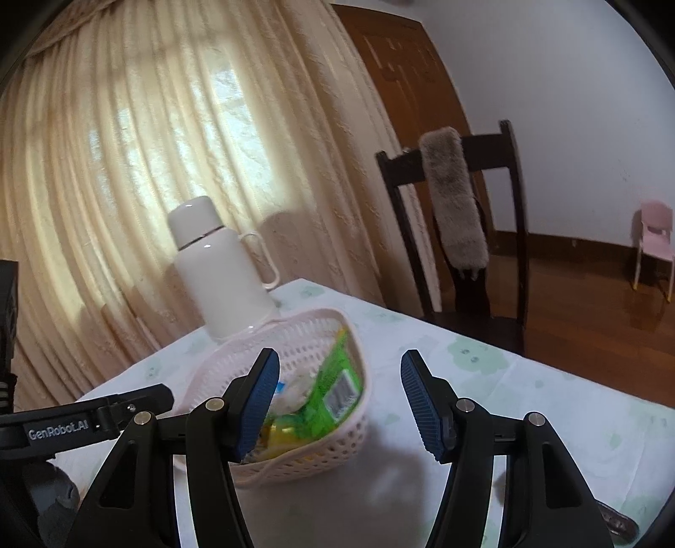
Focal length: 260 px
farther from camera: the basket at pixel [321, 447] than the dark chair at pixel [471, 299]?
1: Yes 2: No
2
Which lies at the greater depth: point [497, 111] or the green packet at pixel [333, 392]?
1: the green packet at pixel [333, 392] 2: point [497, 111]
2
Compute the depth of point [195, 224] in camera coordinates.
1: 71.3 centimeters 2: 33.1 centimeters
2
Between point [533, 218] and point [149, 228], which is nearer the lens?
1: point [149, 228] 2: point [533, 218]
1
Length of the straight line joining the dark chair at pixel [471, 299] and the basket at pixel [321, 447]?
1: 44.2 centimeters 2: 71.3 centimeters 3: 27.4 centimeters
2
